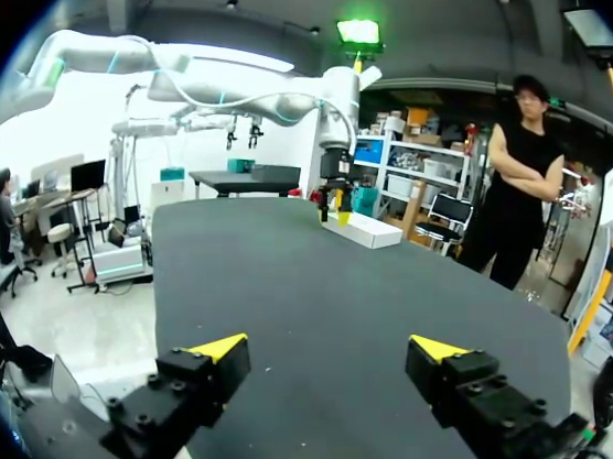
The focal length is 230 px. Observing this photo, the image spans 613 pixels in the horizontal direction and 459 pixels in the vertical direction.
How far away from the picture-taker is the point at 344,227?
2.129ft

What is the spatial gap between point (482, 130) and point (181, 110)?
3.303 meters

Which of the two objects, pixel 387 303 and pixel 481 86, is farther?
pixel 481 86

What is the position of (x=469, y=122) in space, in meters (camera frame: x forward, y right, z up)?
(1.999, 1.849, 1.317)

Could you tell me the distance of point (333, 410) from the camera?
0.159 metres

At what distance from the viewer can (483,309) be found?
1.083 ft

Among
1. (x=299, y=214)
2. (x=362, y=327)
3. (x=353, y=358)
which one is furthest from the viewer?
(x=299, y=214)

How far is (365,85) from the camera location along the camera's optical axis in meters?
1.133

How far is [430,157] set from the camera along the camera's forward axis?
8.592 ft

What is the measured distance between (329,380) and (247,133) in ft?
11.803

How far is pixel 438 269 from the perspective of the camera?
19.77 inches

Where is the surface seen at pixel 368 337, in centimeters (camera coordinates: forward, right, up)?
(26.2, 7.8, -13.6)

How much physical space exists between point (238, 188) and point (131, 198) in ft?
6.900

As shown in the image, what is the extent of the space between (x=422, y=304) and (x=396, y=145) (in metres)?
2.952

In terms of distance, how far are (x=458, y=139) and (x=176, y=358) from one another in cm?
285.4

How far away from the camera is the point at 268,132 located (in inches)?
136.51

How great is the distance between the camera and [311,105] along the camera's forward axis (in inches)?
21.62

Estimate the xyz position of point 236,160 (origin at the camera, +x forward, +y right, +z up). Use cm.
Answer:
(235.3, -76.3, 75.8)

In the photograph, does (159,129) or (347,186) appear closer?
(347,186)

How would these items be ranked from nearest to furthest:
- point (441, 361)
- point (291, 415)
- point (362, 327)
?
point (441, 361)
point (291, 415)
point (362, 327)

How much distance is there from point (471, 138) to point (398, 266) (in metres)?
2.406

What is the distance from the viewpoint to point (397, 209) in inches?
127.89

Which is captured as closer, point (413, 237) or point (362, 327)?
point (362, 327)
